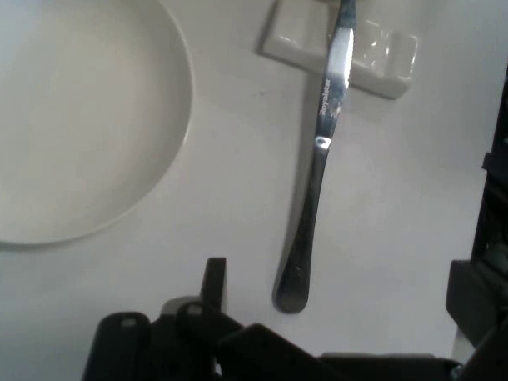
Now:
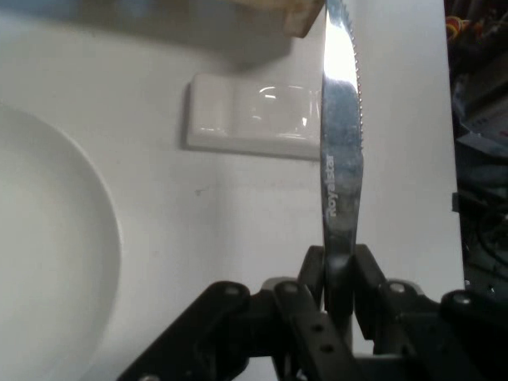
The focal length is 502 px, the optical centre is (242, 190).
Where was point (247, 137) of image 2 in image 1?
[317, 54]
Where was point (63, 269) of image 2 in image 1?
[139, 124]
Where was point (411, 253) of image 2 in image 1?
[435, 193]
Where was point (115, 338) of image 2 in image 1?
[167, 193]
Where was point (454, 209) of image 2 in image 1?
[484, 166]
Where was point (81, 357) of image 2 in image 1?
[140, 193]
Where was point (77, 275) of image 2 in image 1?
[149, 131]
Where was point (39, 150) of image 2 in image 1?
[142, 20]
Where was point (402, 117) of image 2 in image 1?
[459, 75]
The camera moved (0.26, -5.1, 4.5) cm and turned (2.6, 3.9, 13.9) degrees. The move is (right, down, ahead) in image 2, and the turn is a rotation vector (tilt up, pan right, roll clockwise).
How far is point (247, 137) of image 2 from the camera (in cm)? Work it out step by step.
Same point in image 1: (317, 54)
Lens distortion: small
Without the rotation = (317, 54) rotated by (-2.6, -3.9, -13.9) degrees = (251, 69)
Parallax in y = 69 - 137 = -68 px
Pixels from centre = 69 - 190 = -121 px
Depth = (focal length * move down - pixels from centre * move ahead) / parallax = (502 * (-5.1) - (-121) * 4.5) / (-68) = (-2560.2 - (-544.5)) / (-68) = -2015.7 / (-68) = 29.6 cm
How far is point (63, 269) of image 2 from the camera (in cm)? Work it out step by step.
Same point in image 1: (139, 124)
Lens distortion: small
Without the rotation = (139, 124) rotated by (-2.6, -3.9, -13.9) degrees = (93, 177)
Parallax in y = 177 - 269 = -92 px
Pixels from centre = 177 - 190 = -13 px
Depth = (focal length * move down - pixels from centre * move ahead) / parallax = (502 * (-5.1) - (-13) * 4.5) / (-92) = (-2560.2 - (-58.5)) / (-92) = -2501.7 / (-92) = 27.2 cm
